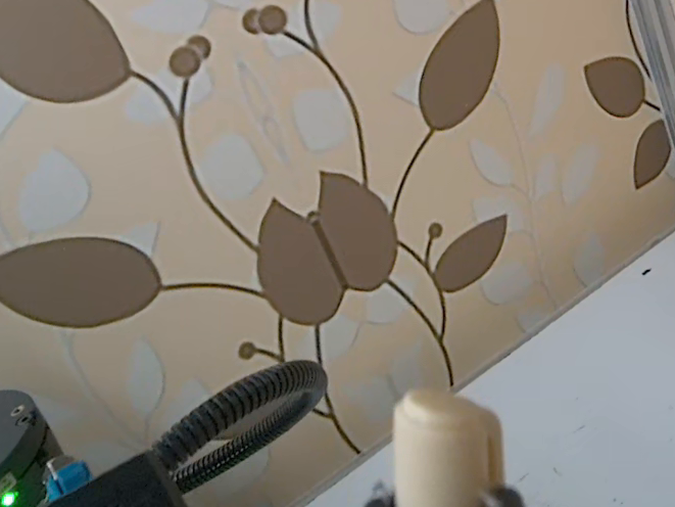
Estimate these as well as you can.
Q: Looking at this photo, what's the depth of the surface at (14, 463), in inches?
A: roughly 9.4 in
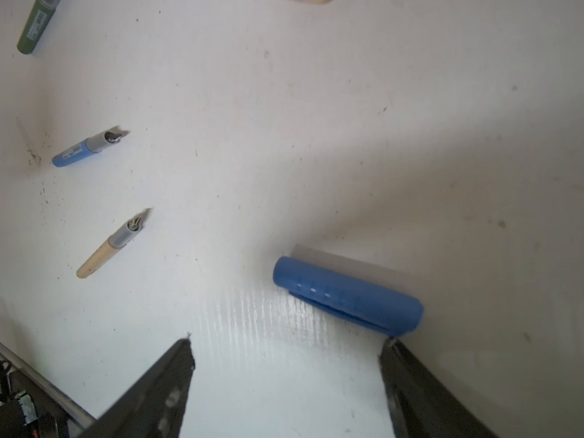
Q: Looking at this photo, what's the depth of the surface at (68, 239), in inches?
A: roughly 9.7 in
